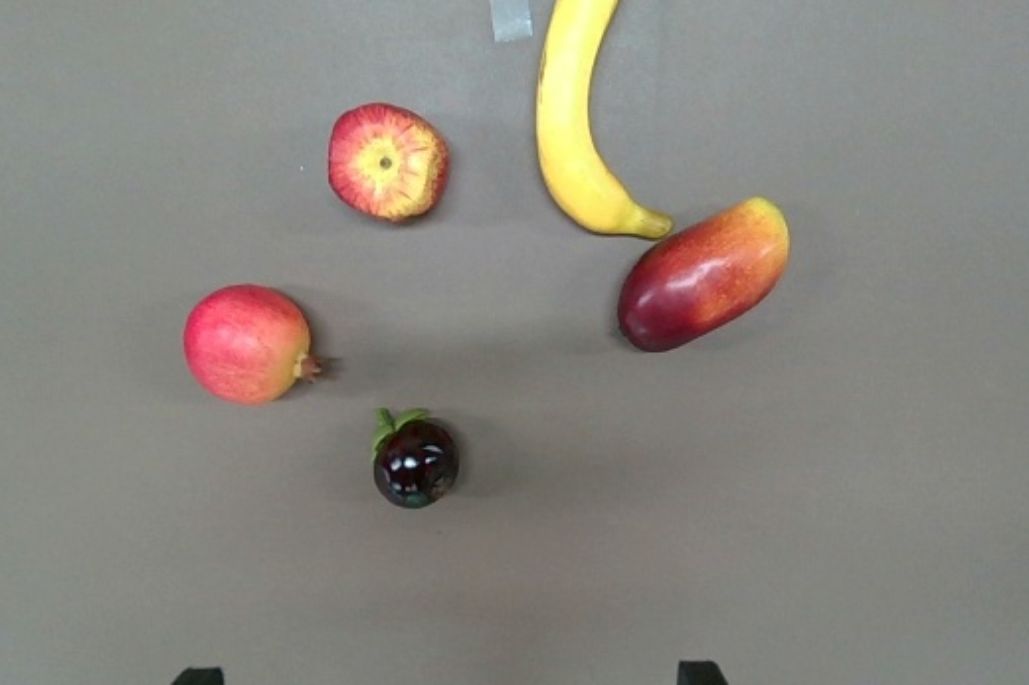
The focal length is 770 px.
Would the long yellow banana have a bigger row number than the plain red round fruit at pixel (250,343) in an image array where row 0 is the top?
no
Which way would you flick the plain red round fruit at pixel (250,343), left or right from the camera's view, to shrink its gap to the oblong red-and-yellow fruit at pixel (703,276)?
right
After swapping the plain red round fruit at pixel (250,343) with the long yellow banana, is the plain red round fruit at pixel (250,343) on the left or right side of the long yellow banana, as seen by the camera?
right
